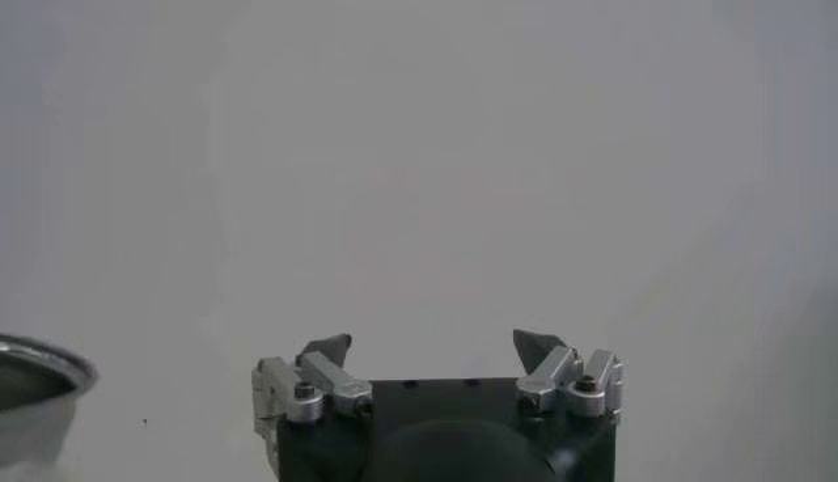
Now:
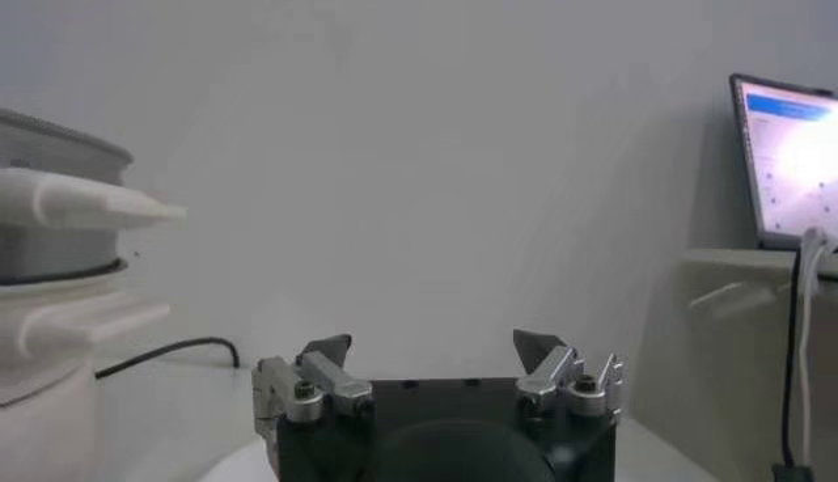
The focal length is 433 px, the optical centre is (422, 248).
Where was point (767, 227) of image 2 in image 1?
out of view
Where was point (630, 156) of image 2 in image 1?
[775, 347]
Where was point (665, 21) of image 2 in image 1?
[808, 177]
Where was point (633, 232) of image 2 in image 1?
[791, 458]
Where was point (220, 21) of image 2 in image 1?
[280, 170]
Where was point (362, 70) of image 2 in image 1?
[427, 225]
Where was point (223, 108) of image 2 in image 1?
[268, 261]
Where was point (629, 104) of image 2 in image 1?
[767, 277]
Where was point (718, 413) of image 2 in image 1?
out of view
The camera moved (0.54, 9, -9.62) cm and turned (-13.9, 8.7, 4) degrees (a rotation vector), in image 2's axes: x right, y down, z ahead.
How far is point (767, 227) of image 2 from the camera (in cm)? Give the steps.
Same point in image 1: out of view, so can't triangulate
Estimated depth ≈ 50.9 cm
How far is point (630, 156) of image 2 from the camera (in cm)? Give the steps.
Same point in image 1: (775, 347)
Lens distortion: small
Without the rotation = (775, 347) rotated by (13.9, -8.7, -4) degrees = (674, 216)
Parallax in y = 216 − 156 = 60 px
Pixels from centre = 216 − 248 = -32 px
Depth = (focal length × move down − pixels from centre × move ahead) / parallax = (433 × 9 − (-32) × (-9.62)) / 60 = (3897 − 307.84) / 60 = 3589.16 / 60 = 59.8 cm
